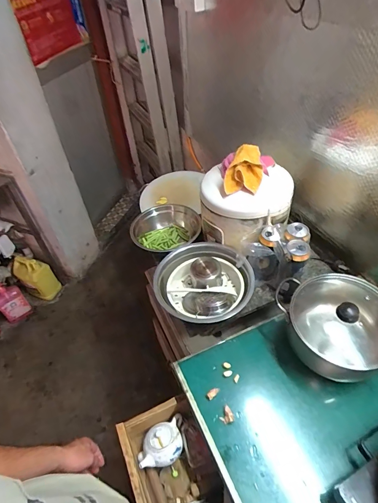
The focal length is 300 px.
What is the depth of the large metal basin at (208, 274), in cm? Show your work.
Edges: (152, 283), (255, 283)
True size ≈ 28.0 cm
Size in pixels = 255 − 152 = 103 px
Distance from the camera = focal length × true size / size in pixels = 300 × 28.0 / 103 = 81.6 cm
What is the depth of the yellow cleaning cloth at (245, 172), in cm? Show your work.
Edges: (250, 144), (250, 193)
True size ≈ 12.9 cm
Size in pixels = 193 − 144 = 49 px
Distance from the camera = focal length × true size / size in pixels = 300 × 12.9 / 49 = 79.0 cm
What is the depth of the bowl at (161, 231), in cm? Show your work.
Edges: (132, 241), (198, 214)
True size ≈ 23.7 cm
Size in pixels = √((198 − 132)² + (241 − 214)²) = 71 px
Distance from the camera = focal length × true size / size in pixels = 300 × 23.7 / 71 = 100.1 cm
